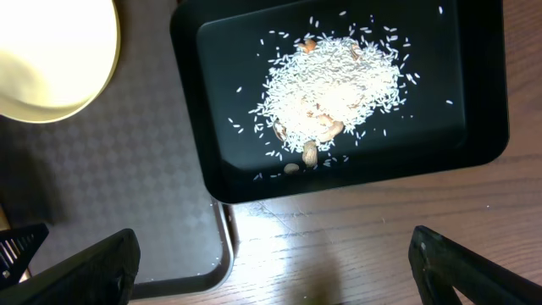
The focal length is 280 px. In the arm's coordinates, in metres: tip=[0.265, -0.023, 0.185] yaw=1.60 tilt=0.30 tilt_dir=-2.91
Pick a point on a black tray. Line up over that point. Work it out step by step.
Black tray: at (445, 136)
Going straight down, the gripper lands at: (281, 160)
Error right in the picture ≈ 0.164 m
Error up in the picture ≈ 0.027 m
Picture right, in the arm's axes = (cos(yaw), sin(yaw)) = (cos(1.60), sin(1.60)) = (-0.029, 1.000)
Picture up, in the arm's axes = (-sin(yaw), cos(yaw)) = (-1.000, -0.029)
Move = error right * picture right + error up * picture up = 0.164 * (-0.029, 1.000) + 0.027 * (-1.000, -0.029) = (-0.032, 0.163) m
New position = tip + move = (0.265, -0.023) + (-0.032, 0.163) = (0.233, 0.140) m
Length of the move = sqrt((-0.032)^2 + 0.163^2) = 0.166 m
Lined up to begin with (within 0.02 m)? 0.166 >= 0.02, so no
